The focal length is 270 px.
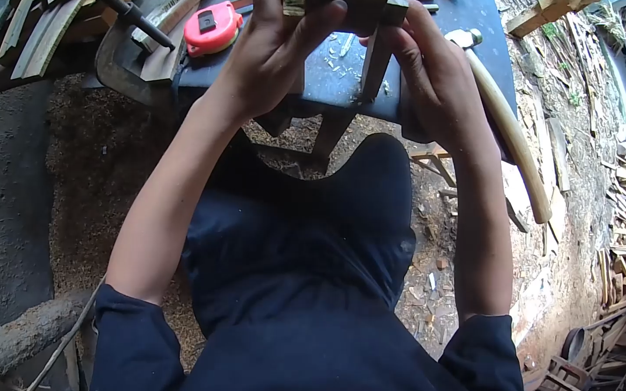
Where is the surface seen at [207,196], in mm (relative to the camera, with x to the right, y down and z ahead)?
(-174, -1, 419)

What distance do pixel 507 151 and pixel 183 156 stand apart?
0.383 metres

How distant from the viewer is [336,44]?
0.289 meters

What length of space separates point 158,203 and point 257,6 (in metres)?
0.178

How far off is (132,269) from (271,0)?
0.825 feet

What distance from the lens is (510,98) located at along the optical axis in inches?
12.03

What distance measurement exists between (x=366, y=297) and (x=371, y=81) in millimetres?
317

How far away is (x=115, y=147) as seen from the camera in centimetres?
82.4

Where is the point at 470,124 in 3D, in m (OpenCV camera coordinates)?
(0.128, -0.060, 0.187)

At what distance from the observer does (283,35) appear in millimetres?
168

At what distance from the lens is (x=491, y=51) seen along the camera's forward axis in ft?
1.046

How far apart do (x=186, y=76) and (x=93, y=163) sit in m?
0.877

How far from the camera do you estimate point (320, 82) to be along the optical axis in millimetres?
283

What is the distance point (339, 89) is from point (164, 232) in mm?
234

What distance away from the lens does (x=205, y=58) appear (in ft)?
0.905

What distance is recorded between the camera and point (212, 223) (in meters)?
0.403

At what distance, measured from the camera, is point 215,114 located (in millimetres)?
200

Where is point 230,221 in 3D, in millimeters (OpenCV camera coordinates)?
(-130, 41, 411)
